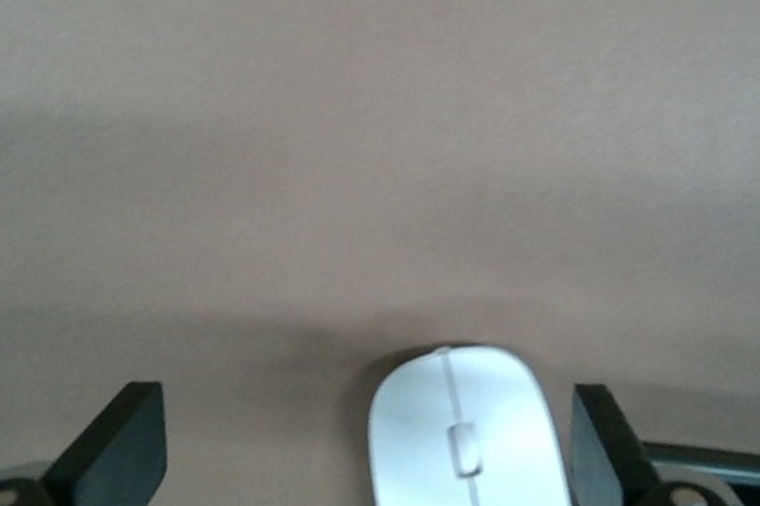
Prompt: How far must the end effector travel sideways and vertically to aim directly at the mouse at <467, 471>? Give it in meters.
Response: 0.027m right; 0.033m down

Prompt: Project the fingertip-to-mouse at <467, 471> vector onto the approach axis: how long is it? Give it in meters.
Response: ~0.038m

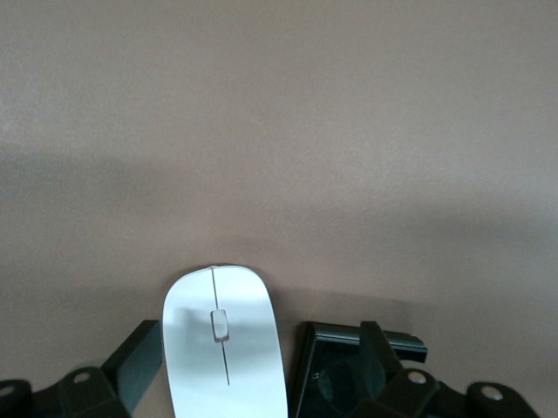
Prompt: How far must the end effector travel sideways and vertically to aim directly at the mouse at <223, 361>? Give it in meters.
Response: 0.018m left; 0.012m down

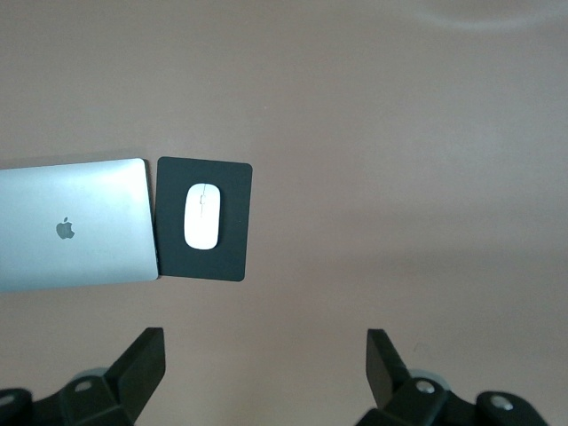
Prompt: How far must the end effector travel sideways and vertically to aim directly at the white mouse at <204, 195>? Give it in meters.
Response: 0.130m left; 0.061m up

